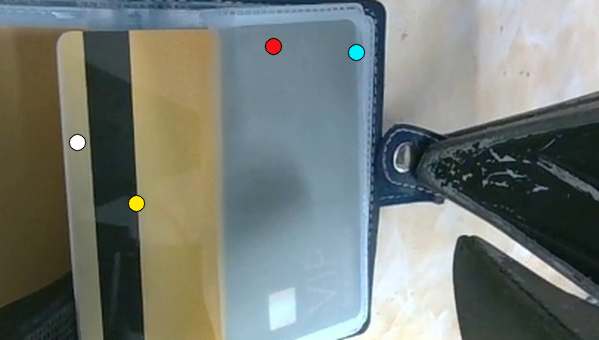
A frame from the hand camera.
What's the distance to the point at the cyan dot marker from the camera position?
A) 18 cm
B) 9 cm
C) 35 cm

A

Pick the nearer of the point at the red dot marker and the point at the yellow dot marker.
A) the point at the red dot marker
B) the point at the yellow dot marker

B

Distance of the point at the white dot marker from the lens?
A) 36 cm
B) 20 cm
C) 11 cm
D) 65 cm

C

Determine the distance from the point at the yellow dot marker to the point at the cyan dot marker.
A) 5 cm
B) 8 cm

B

